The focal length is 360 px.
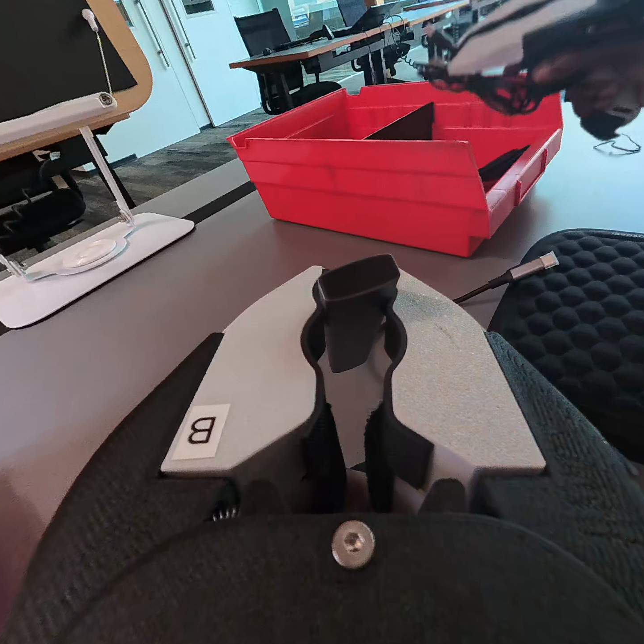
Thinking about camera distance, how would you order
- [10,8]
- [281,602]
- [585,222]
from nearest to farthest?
1. [281,602]
2. [585,222]
3. [10,8]

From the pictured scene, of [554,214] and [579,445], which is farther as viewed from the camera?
[554,214]

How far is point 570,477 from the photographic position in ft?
0.194

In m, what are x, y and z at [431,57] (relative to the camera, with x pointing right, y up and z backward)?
(0.087, 0.208, -0.260)

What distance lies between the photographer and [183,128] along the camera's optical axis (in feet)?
15.018

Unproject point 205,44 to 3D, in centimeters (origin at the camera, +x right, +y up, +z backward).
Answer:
(-144.2, 348.7, -442.6)

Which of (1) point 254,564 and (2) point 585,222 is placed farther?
(2) point 585,222

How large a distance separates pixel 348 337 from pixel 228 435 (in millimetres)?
60

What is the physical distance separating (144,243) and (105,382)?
242 millimetres

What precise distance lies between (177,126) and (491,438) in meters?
5.410

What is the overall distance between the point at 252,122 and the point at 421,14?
2.463m

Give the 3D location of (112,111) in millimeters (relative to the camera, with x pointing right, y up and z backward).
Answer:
(-234, 239, -416)

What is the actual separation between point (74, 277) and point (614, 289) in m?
0.533

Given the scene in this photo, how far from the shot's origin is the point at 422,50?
3.971 meters

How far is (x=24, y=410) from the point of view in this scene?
29.9 centimetres

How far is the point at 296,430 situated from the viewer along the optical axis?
72mm

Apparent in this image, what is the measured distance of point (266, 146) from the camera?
0.360m

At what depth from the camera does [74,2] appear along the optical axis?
0.383 metres

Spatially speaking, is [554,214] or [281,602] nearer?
[281,602]

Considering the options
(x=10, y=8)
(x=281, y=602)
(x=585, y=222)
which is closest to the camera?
(x=281, y=602)

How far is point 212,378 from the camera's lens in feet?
0.278

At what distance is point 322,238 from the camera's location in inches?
15.33

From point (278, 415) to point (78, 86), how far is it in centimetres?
48.5
